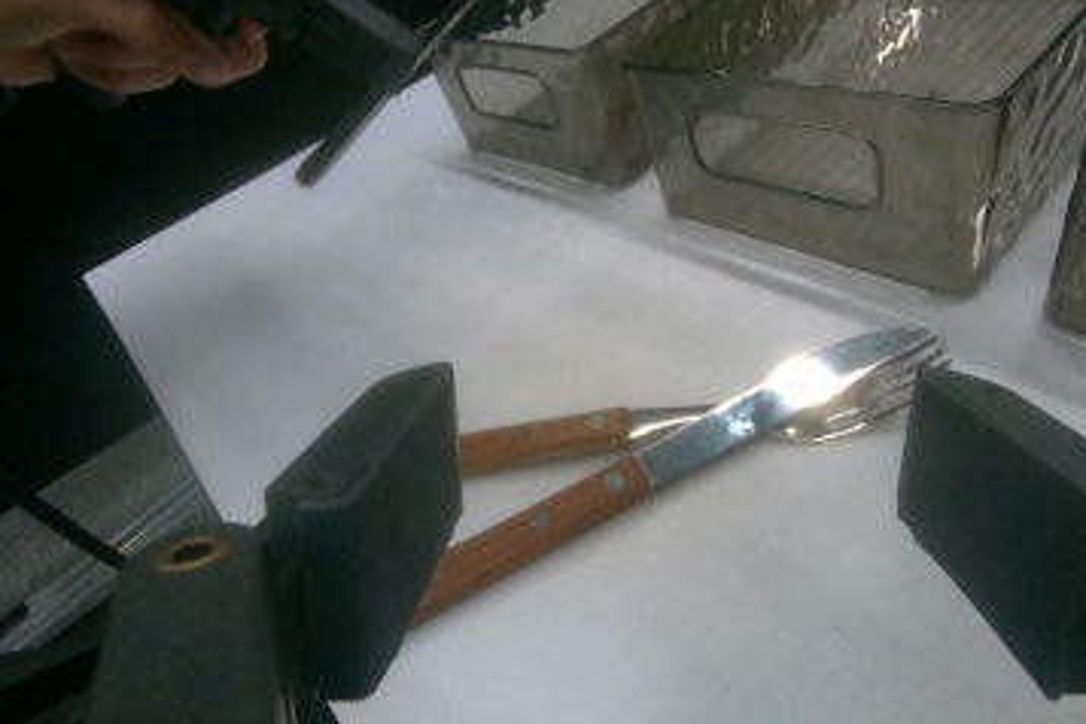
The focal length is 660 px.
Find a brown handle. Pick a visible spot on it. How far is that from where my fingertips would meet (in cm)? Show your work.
Where the fingertips would meet: at (671, 397), depth ≈ 11.2 cm
Brown handle: at (543, 527), depth ≈ 20.8 cm
Ahead = object depth − fingertip depth = 20.8 − 11.2 = 9.6 cm
Right of the fingertips ≈ -3.3 cm
Down from the fingertips ≈ 4.7 cm
Total distance = √(ahead² + right² + down²) = √(9.6² + (-3.3)² + 4.7²) = 11.2 cm
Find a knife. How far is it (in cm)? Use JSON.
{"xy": [816, 375], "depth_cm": 22.5}
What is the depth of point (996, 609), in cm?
8.0
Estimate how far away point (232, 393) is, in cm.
31.9
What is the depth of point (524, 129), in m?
0.375
